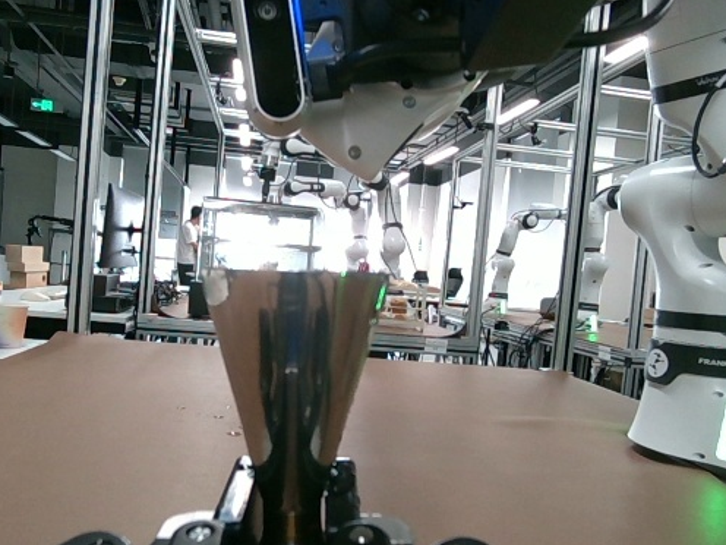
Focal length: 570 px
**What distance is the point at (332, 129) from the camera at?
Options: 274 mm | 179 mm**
274 mm

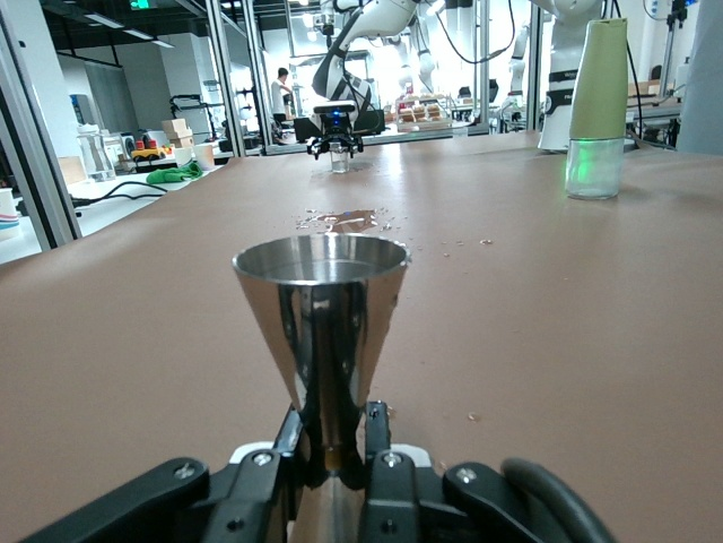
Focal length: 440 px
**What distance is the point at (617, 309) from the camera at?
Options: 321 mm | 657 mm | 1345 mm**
321 mm

